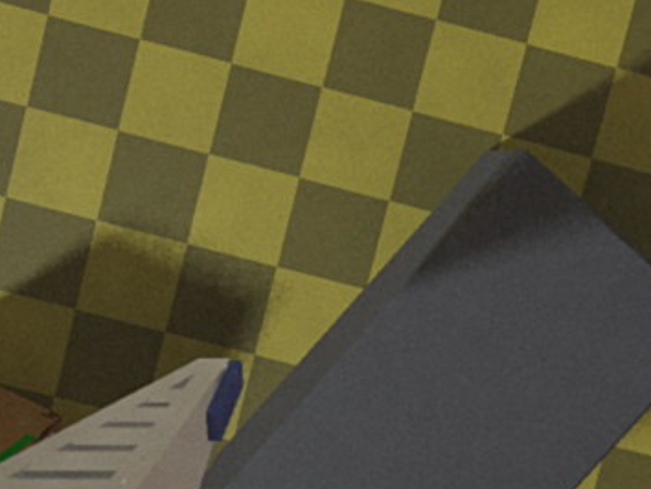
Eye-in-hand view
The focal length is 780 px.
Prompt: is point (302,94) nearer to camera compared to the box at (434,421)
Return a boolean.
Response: False

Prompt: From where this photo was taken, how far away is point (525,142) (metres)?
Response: 0.183

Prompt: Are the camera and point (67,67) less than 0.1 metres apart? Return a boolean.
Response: False

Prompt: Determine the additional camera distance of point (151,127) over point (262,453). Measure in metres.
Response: 0.061

